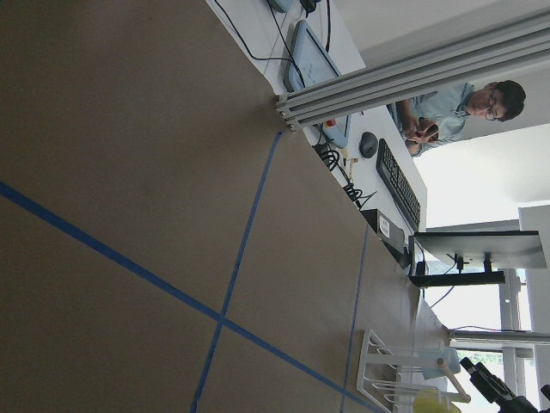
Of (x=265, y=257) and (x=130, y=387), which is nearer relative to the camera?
(x=130, y=387)

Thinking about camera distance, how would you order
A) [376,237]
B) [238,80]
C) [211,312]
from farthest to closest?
[376,237] > [238,80] > [211,312]

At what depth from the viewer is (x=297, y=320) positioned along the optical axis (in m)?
0.688

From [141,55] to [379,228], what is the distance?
2.787ft

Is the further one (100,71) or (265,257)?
(265,257)

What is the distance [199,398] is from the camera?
491mm

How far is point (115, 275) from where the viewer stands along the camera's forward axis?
42.0 centimetres

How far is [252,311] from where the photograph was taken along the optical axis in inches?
23.36

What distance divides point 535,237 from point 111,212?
3.455 ft

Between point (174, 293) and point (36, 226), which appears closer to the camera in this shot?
point (36, 226)

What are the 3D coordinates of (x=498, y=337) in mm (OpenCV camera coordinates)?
(767, 443, 1368)

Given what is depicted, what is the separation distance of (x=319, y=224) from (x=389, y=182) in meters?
0.727

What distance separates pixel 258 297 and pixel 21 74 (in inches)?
16.16

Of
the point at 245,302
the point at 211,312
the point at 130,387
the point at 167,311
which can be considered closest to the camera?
the point at 130,387

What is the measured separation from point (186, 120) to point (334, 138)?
60.9cm

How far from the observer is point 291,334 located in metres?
0.669

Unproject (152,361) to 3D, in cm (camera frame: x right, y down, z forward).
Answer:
(-13.6, 17.0, 44.3)

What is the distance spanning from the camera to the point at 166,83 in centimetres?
51.1

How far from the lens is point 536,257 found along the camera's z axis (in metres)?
1.229

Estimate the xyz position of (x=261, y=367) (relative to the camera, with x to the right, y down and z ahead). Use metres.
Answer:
(-0.020, 0.237, 0.595)

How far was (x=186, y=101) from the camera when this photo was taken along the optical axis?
21.10 inches

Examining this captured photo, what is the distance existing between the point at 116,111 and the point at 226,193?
7.52 inches

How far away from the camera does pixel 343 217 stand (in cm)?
88.4
